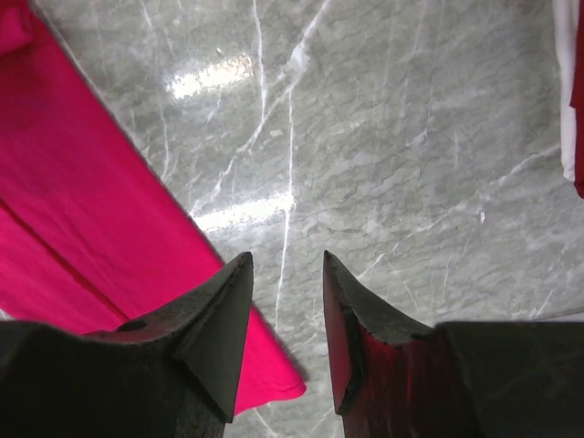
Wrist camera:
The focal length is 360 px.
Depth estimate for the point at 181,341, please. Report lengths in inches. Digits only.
2.6
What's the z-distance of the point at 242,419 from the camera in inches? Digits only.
16.1
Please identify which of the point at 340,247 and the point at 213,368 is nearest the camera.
point at 213,368
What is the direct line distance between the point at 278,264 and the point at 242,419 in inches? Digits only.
8.5
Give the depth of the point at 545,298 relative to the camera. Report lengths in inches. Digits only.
12.3
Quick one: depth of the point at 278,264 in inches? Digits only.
12.5
